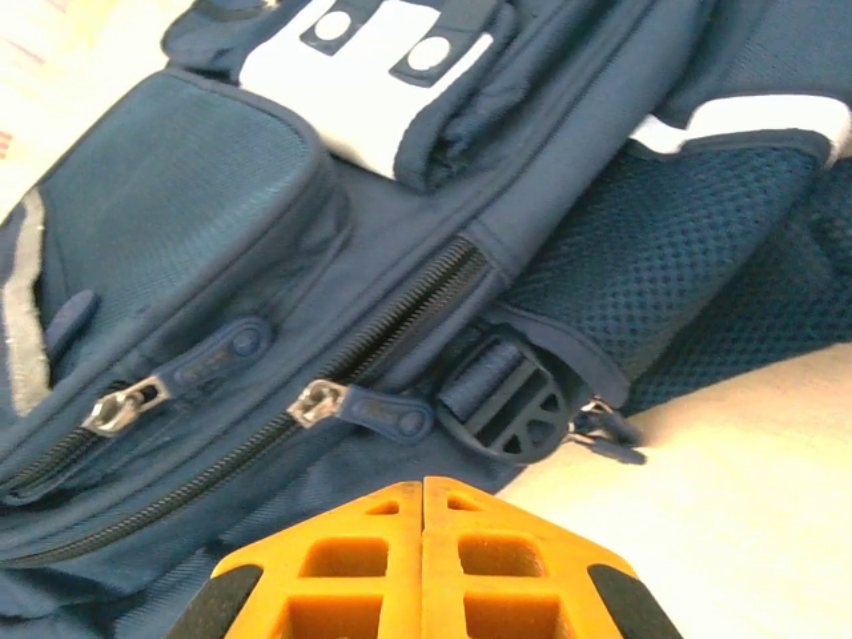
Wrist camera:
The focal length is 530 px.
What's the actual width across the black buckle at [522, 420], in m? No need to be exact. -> 0.04 m
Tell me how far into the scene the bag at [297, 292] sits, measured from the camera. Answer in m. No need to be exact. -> 0.15 m
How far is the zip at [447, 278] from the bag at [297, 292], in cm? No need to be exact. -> 4 cm
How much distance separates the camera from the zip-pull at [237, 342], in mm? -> 137 mm
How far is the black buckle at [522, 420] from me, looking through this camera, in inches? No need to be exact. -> 6 in
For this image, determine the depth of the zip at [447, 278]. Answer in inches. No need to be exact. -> 6 in
